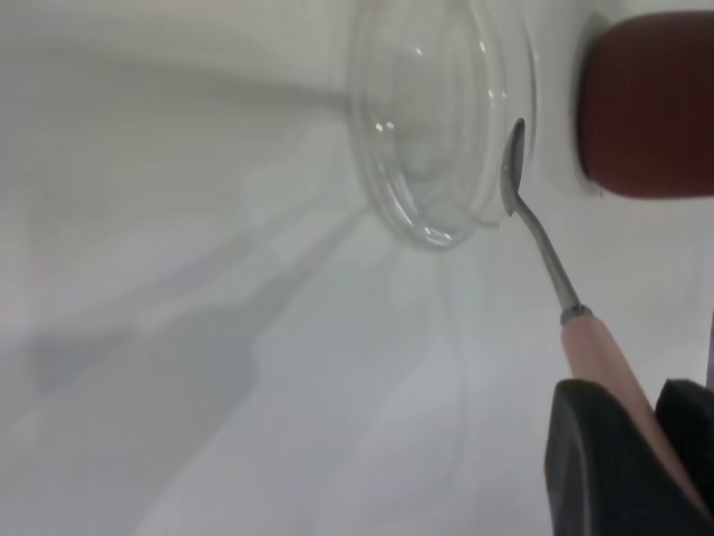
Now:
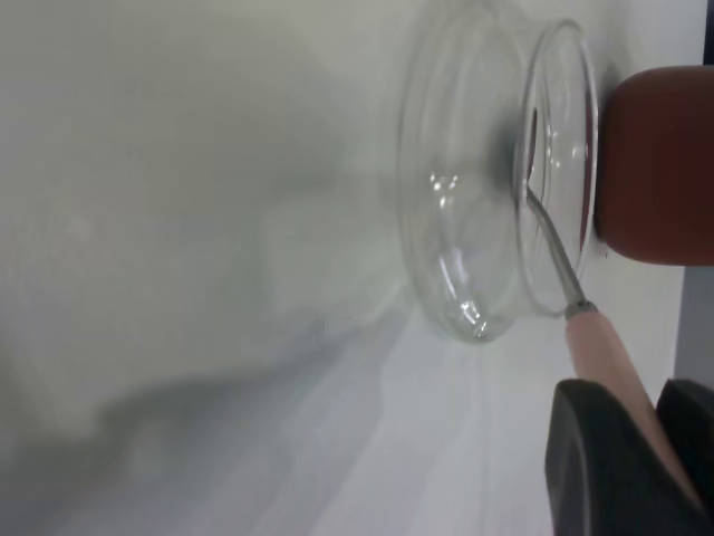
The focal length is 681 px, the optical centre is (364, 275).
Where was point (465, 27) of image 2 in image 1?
out of view
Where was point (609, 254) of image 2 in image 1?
[602, 192]
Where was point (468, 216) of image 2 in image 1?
[420, 144]
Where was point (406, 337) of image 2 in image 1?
[360, 238]
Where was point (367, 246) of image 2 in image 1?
[317, 161]
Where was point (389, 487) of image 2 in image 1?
[350, 354]
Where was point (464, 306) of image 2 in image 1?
[421, 220]
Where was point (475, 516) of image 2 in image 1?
[445, 399]
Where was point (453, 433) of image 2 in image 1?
[415, 325]
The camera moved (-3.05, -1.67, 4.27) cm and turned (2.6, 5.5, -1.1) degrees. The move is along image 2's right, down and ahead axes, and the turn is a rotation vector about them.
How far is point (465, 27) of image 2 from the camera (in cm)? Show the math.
Same point in image 1: out of view, so can't triangulate
Depth by eye ≈ 17.0 cm
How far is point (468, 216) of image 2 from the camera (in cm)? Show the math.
Same point in image 1: (420, 144)
Lens distortion: small
With the camera's turn undone = (420, 144) rotated by (-2.6, -5.5, 1.1) degrees = (356, 177)
Shift in x = 356 - 468 = -112 px
Pixels from centre = 356 - 364 = -8 px
Depth = (focal length × move right - pixels from centre × move ahead) / shift = (681 × (-3.05) - (-8) × 4.27) / (-112) = (-2077.05 - (-34.16)) / (-112) = -2042.89 / (-112) = 18.2 cm
